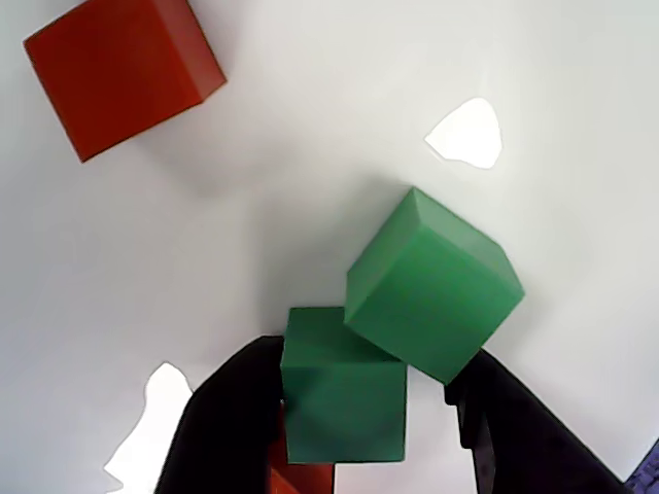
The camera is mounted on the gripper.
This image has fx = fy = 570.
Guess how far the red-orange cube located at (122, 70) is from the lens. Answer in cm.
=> 6.7 cm
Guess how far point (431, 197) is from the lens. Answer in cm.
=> 10.0 cm
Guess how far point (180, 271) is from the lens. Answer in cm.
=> 10.0 cm
